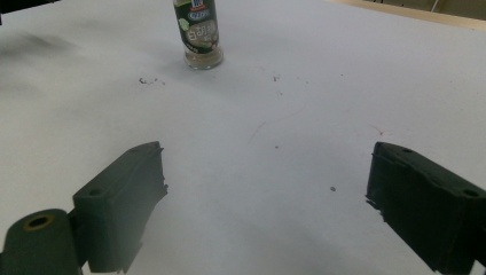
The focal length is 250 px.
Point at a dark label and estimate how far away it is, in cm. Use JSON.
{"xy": [197, 29], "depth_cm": 22.6}
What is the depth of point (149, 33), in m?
0.33
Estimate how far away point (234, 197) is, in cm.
14.9
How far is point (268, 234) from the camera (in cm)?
13.2
